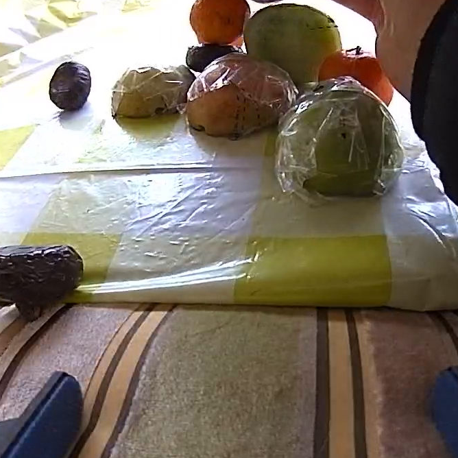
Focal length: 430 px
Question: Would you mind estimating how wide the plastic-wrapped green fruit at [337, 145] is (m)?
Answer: 0.057

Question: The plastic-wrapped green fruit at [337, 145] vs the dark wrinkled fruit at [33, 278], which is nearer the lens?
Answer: dark wrinkled fruit

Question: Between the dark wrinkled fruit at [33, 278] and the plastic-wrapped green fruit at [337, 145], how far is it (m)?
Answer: 0.137

